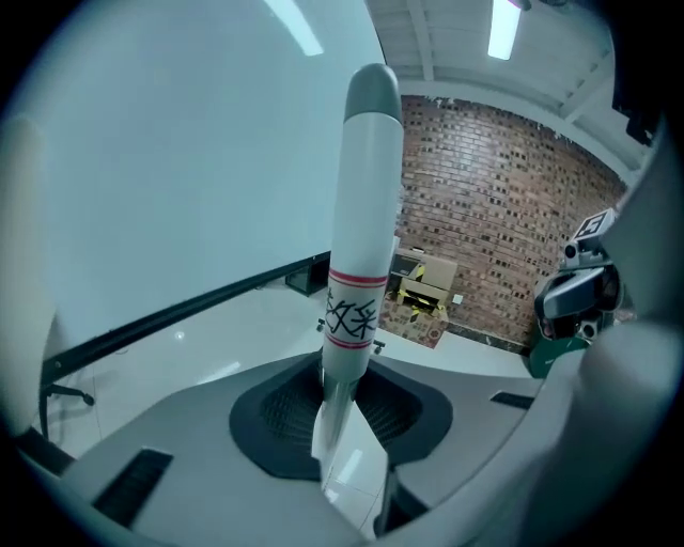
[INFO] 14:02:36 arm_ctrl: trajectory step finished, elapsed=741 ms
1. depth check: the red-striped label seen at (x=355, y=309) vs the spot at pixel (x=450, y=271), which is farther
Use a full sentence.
Of the red-striped label seen at (x=355, y=309) and the spot at pixel (x=450, y=271), the one with the larger depth is the spot at pixel (x=450, y=271).
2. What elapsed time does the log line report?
741 ms
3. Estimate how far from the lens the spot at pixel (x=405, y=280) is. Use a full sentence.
The range from the camera to the spot at pixel (x=405, y=280) is 1.32 m.
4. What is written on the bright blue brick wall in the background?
The brick wall is reddish-brown, not blue.
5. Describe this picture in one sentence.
A fisheye view shows an upright white cylinder with a grey top, red stripes and dark characters in front of the gripper, with a white panel, a brick wall and some boxes in a room behind it.
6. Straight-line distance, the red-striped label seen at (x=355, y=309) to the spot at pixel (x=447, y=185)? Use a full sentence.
The real-world distance between the red-striped label seen at (x=355, y=309) and the spot at pixel (x=447, y=185) is approximately 1.80 m.
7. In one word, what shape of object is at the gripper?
Cylinder
